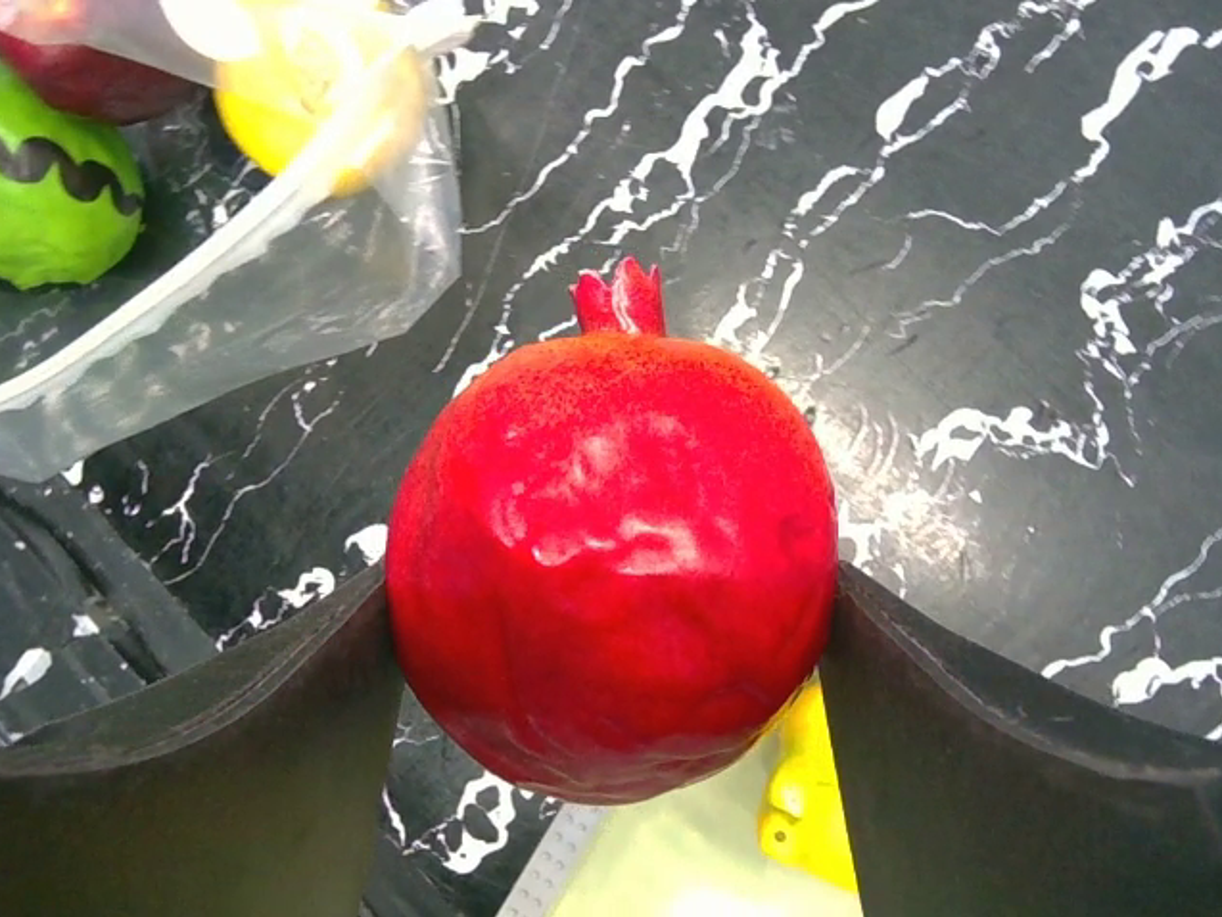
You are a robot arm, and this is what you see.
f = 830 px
The real width of the red fruit @ 614,522 is roughly 7 centimeters.
Depth-wise, of the red fruit @ 614,522 and the bag, the nearer is the red fruit.
